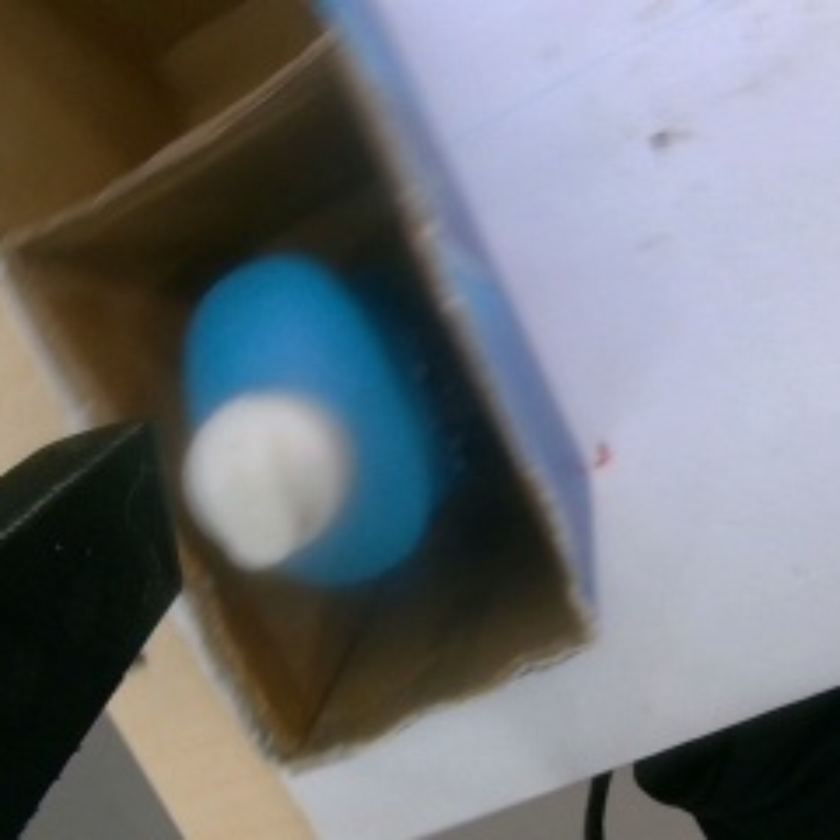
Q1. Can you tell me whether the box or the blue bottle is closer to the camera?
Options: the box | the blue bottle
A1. the blue bottle

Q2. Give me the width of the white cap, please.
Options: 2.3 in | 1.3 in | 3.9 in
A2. 1.3 in

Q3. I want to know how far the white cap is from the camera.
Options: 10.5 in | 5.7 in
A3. 5.7 in

